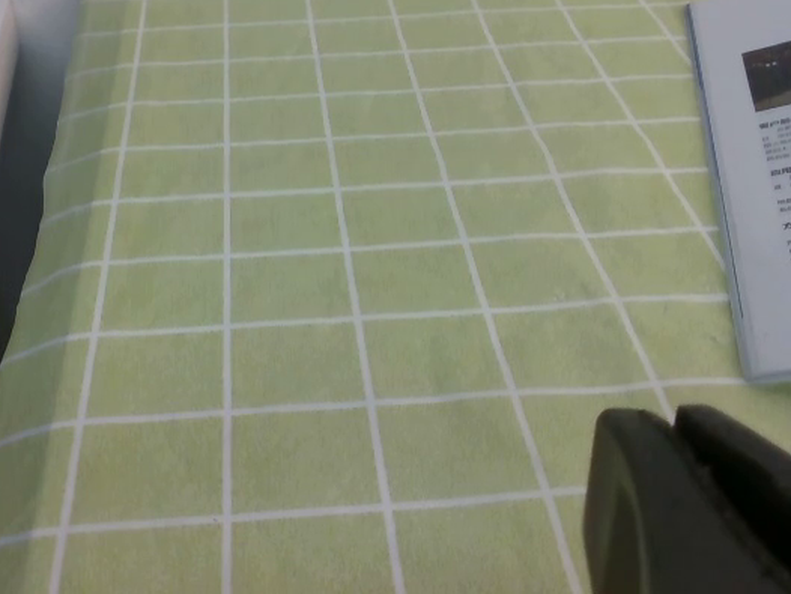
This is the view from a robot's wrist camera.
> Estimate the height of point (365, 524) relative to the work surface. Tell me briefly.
Its height is 0.0 inches.
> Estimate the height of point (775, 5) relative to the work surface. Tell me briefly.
Its height is 0.8 inches.
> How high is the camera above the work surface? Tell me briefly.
The camera is at 9.9 inches.
